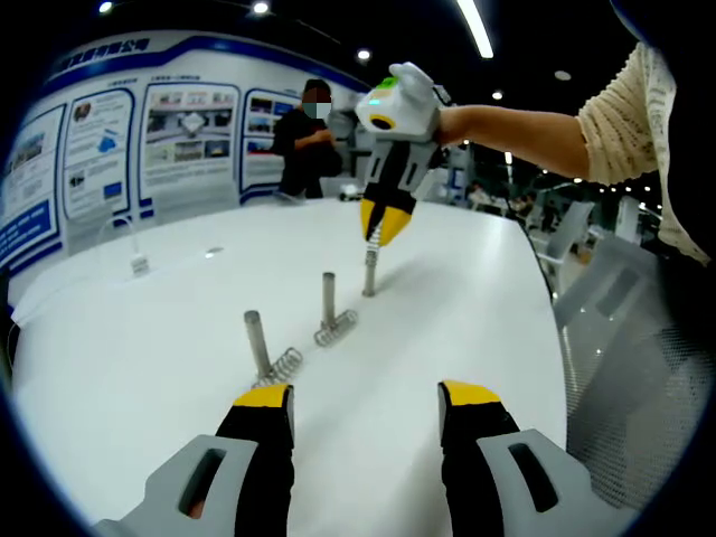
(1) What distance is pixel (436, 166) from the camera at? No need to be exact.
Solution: 233 millimetres.
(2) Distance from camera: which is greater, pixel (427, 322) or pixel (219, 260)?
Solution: Pixel (219, 260).
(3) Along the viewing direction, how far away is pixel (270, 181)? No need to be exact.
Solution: 2144 millimetres.
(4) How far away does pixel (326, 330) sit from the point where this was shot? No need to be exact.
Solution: 222 millimetres.
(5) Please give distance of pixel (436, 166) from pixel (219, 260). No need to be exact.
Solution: 383 millimetres.
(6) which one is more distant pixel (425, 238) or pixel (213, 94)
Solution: Pixel (213, 94).
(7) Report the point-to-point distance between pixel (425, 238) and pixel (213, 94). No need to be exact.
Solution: 2161 millimetres.
